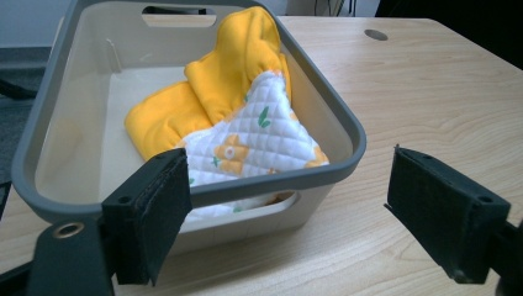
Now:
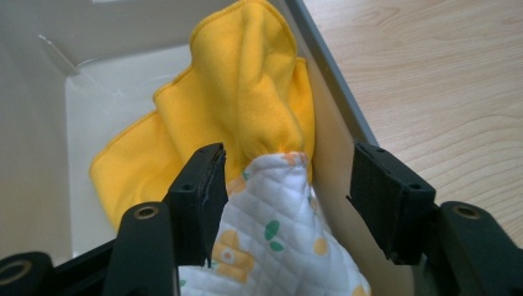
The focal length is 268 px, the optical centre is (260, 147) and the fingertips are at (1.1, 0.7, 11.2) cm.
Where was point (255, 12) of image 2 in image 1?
[258, 11]
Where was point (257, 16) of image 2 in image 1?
[259, 14]
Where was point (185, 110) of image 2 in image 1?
[206, 75]
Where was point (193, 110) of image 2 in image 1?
[212, 75]
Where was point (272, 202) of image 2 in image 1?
[264, 98]
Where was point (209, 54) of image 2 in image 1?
[229, 33]
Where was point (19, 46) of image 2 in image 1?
[95, 39]
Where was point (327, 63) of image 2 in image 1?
[302, 55]
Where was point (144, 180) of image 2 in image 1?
[170, 118]
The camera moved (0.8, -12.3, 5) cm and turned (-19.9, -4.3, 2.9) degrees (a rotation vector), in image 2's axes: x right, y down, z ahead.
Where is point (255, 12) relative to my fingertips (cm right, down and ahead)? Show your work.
Same point in image 1: (258, 11)
Lens distortion: small
Without the rotation = (258, 11) rotated by (19.9, 4.3, -2.9) degrees = (269, -139)
Shift in y = -139 - 12 = -151 px
Pixels from centre = -139 - 147 = -286 px
Depth = (focal length · move down - pixels from centre · move ahead) / shift = (268 · (-12.3) - (-286) · 5) / (-151) = (-3296.4 - (-1430)) / (-151) = -1866.4 / (-151) = 12.4 cm
Right of the camera = (x - centre x) · depth / focal length = (255 - 260) · 12.4 / 268 = -0.2 cm
Down from the camera = (y - centre y) · depth / focal length = (12 - 147) · 12.4 / 268 = -6.2 cm
Offset = (right, down, depth) - fingertips = (-0.2, -6.2, 12.4) - (1.1, 0.7, 11.2) = (-1.3, -6.9, 1.2) cm
Is that point where the fingertips would close? no
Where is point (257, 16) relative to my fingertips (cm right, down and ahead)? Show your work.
Same point in image 1: (259, 14)
Lens distortion: small
Without the rotation = (259, 14) rotated by (19.9, 4.3, -2.9) degrees = (270, -134)
Shift in y = -134 - 16 = -150 px
Pixels from centre = -134 - 147 = -281 px
Depth = (focal length · move down - pixels from centre · move ahead) / shift = (268 · (-12.3) - (-281) · 5) / (-150) = (-3296.4 - (-1405)) / (-150) = -1891.4 / (-150) = 12.6 cm
Right of the camera = (x - centre x) · depth / focal length = (257 - 260) · 12.6 / 268 = -0.1 cm
Down from the camera = (y - centre y) · depth / focal length = (16 - 147) · 12.6 / 268 = -6.2 cm
Offset = (right, down, depth) - fingertips = (-0.1, -6.2, 12.6) - (1.1, 0.7, 11.2) = (-1.2, -6.9, 1.4) cm
Is that point where the fingertips would close? no
